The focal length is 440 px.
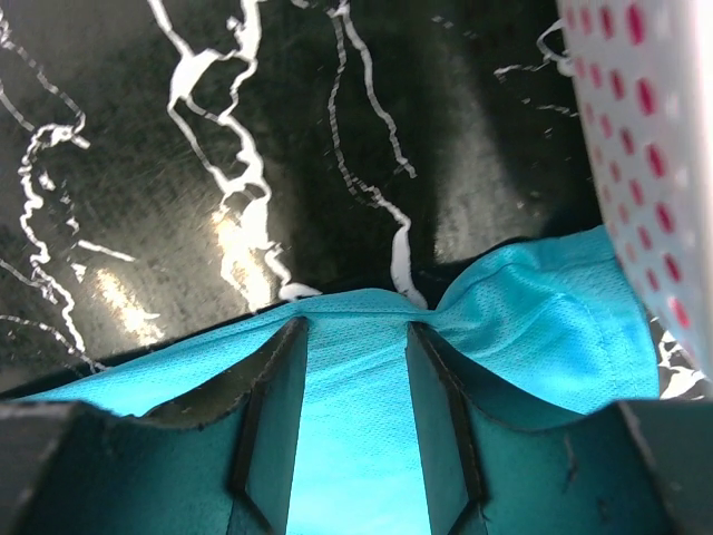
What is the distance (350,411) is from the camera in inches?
6.67

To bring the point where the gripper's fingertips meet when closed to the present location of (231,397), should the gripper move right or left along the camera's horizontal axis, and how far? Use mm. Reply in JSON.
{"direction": "left", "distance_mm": 23}

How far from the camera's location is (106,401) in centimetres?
15.9

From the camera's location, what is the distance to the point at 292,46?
116 mm

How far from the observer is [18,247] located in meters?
0.137

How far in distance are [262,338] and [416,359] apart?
0.055 metres

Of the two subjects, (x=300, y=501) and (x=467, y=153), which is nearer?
(x=467, y=153)

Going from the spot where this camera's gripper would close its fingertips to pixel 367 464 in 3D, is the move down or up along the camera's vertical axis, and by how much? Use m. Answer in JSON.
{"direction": "down", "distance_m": 0.061}

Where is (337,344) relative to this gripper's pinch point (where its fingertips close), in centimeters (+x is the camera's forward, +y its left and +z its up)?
(0.5, 0.7, -0.6)

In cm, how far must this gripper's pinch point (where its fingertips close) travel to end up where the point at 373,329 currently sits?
0.7

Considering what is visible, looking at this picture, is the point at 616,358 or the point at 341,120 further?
the point at 616,358

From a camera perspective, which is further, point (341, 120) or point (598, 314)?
point (598, 314)

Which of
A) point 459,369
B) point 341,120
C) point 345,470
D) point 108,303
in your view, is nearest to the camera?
point 459,369

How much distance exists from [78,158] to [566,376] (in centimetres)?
17.7

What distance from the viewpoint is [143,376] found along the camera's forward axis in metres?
0.154

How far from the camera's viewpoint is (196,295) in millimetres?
146

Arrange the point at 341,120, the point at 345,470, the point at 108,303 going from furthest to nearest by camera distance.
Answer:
1. the point at 345,470
2. the point at 108,303
3. the point at 341,120

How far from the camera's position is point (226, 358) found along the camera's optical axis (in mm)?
153

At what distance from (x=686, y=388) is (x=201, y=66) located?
206 millimetres

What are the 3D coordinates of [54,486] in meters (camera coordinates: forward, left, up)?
(0.033, 0.023, -0.016)

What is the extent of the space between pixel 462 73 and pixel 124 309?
131 mm

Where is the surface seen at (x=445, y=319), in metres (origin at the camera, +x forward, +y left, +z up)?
(0.148, -0.029, -0.016)

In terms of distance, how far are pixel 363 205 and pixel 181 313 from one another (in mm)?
73

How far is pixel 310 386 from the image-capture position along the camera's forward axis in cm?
16.3

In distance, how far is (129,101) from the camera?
12.0 centimetres

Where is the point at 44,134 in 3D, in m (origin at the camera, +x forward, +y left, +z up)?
(0.123, 0.091, 0.039)
